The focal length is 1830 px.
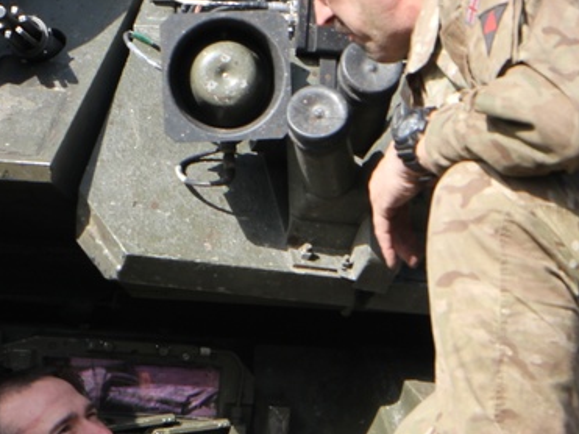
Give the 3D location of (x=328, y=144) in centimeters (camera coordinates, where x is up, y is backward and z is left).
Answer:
(16, -394, -8)

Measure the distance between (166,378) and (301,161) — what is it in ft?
3.10

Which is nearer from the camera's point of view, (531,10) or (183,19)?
(531,10)

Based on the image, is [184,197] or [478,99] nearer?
[478,99]

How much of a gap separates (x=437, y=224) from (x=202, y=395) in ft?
5.09

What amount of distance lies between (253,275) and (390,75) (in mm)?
568

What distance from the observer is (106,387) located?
15.3 feet

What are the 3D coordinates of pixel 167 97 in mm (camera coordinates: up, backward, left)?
(267, -4120, 272)

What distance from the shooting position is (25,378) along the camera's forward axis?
4359 mm

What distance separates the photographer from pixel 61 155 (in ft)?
14.0

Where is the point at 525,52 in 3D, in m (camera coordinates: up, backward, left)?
(0.29, -3.20, -0.41)

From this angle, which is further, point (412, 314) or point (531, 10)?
point (412, 314)

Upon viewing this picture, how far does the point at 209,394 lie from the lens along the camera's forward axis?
15.5 feet

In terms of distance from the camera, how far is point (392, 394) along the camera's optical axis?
4.53 m

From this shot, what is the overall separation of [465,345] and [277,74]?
43.5 inches

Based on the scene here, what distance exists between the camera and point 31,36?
176 inches

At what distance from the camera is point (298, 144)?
155 inches

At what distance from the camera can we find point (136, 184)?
168 inches

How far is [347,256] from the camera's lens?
4154 millimetres

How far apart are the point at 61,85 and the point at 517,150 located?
164 centimetres

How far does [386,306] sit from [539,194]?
1071mm
